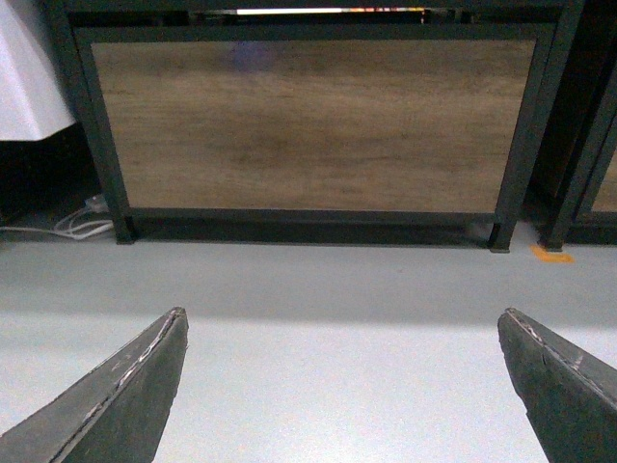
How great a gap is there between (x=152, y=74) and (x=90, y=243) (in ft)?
1.836

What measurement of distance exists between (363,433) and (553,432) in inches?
23.44

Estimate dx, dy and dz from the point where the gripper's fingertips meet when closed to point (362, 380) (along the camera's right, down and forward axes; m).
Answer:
(0.092, 0.243, 0.602)

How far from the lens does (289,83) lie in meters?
0.827

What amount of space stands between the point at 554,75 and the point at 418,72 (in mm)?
285

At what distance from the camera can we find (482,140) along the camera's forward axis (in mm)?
870

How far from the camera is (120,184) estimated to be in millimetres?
988

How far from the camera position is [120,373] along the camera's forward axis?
74 mm

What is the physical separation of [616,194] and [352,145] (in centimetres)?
71.6

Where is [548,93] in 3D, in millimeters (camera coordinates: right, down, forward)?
(515, -307, 816)

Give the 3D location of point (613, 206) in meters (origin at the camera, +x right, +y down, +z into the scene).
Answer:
(0.813, -0.078, 1.012)

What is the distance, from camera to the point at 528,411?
0.289ft

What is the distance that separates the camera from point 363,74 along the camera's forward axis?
81.1 centimetres

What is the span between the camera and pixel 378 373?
0.715 metres

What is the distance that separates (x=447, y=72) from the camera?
2.636ft

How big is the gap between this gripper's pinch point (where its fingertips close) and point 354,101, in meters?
0.809

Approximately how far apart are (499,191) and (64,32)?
1.049m

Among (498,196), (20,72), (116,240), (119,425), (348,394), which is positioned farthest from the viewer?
(116,240)

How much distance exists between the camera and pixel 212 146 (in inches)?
35.87

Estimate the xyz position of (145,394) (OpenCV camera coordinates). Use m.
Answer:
(-0.034, 0.033, 0.079)

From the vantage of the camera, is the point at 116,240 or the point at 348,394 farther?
the point at 116,240

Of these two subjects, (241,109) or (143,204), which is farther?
(143,204)

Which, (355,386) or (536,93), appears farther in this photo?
(536,93)

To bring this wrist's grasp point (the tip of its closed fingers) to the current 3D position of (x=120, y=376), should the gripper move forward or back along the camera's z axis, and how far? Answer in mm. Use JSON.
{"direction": "back", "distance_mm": 28}

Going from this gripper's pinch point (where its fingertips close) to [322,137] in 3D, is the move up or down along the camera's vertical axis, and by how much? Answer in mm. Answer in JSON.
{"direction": "up", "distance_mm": 250}

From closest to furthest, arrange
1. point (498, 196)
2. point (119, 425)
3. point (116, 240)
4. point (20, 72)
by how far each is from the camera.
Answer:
1. point (119, 425)
2. point (20, 72)
3. point (498, 196)
4. point (116, 240)

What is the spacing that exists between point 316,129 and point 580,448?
851 millimetres
